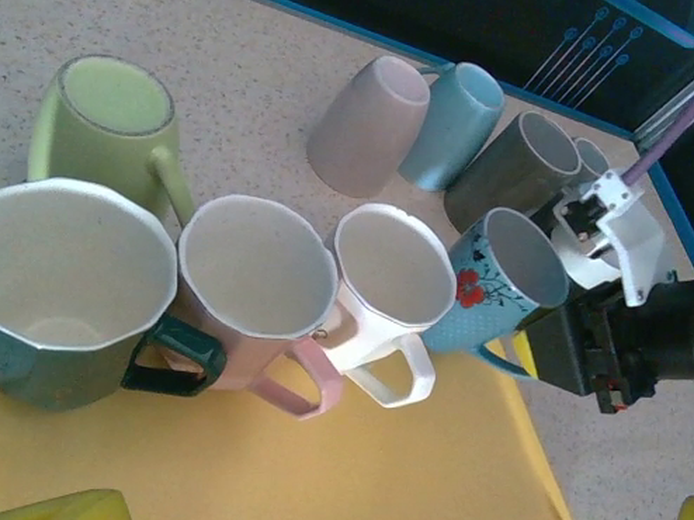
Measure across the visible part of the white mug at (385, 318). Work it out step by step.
True span ≈ 12.0 cm
Opposite edges: (375, 399), (399, 210)
Span in pixels = √((399 − 375)² + (399 − 210)²) = 191 px
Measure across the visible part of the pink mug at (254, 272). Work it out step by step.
True span ≈ 11.4 cm
Opposite edges: (251, 197), (259, 395)
Span in pixels = √((259 − 251)² + (395 − 197)²) = 198 px
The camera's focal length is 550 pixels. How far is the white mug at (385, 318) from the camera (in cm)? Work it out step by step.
Depth = focal length × true span / span in pixels = 550 × 12.0 / 191 = 34.6 cm
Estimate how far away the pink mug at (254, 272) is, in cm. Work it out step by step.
Depth = focal length × true span / span in pixels = 550 × 11.4 / 198 = 31.7 cm
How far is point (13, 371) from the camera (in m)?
0.235
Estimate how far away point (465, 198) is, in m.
0.534
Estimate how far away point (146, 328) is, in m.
0.230
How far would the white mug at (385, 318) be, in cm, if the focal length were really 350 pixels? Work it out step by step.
Depth = focal length × true span / span in pixels = 350 × 12.0 / 191 = 22.0 cm
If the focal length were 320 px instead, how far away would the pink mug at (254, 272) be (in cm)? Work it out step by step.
Depth = focal length × true span / span in pixels = 320 × 11.4 / 198 = 18.4 cm
